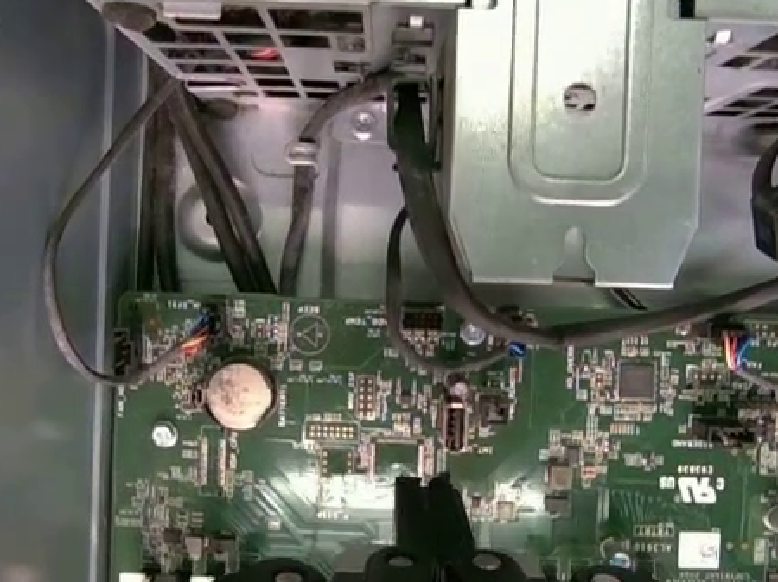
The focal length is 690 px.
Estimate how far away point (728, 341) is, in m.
0.198
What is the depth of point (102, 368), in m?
0.208
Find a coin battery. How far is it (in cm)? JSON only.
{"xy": [237, 392], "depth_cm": 20.9}
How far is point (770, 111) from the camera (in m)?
0.210
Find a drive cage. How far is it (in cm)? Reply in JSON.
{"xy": [580, 47], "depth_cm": 13.2}
